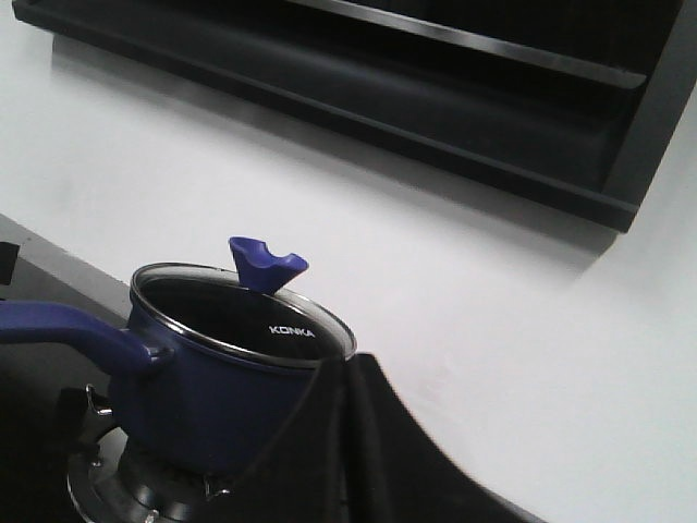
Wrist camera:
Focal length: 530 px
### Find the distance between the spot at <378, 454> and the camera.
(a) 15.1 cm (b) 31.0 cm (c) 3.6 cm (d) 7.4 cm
(d)

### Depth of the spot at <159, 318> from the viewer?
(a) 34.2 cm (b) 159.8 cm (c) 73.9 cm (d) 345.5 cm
(a)

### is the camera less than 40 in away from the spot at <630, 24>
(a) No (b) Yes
(b)

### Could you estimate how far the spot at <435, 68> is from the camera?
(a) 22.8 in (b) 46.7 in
(a)

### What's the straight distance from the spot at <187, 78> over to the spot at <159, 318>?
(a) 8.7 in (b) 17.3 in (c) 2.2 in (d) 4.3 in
(b)

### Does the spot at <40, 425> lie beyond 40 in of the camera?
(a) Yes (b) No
(b)

